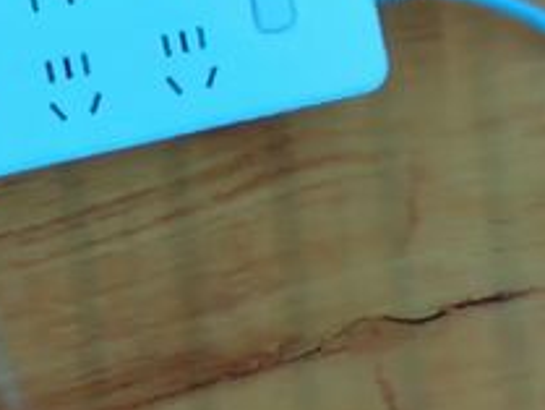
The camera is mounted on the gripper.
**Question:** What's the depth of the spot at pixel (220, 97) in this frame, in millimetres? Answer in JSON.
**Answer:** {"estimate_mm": 407}

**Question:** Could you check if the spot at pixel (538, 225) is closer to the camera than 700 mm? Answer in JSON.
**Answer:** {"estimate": true}

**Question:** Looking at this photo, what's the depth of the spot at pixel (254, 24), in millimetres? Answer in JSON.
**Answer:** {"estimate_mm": 408}

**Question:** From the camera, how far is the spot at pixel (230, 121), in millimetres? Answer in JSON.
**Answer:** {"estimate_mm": 410}

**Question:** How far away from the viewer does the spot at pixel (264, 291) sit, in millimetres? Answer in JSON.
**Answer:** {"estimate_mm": 442}

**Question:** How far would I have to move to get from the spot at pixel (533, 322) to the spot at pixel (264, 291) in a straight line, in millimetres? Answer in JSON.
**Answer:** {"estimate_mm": 102}

